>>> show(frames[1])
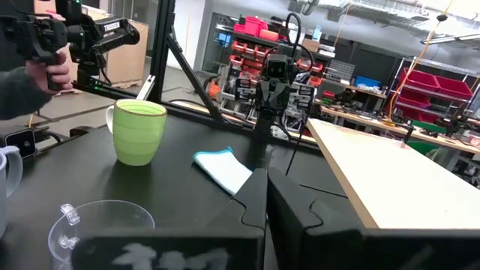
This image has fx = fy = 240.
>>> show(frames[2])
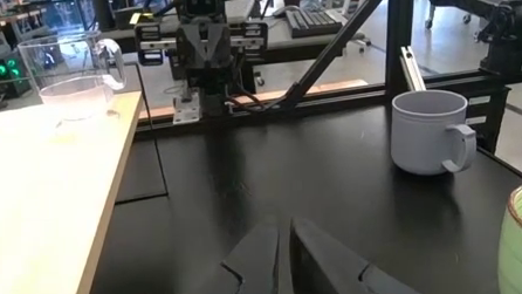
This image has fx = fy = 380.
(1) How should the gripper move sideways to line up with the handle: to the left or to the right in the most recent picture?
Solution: Right.
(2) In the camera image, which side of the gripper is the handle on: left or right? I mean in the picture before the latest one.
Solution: Left.
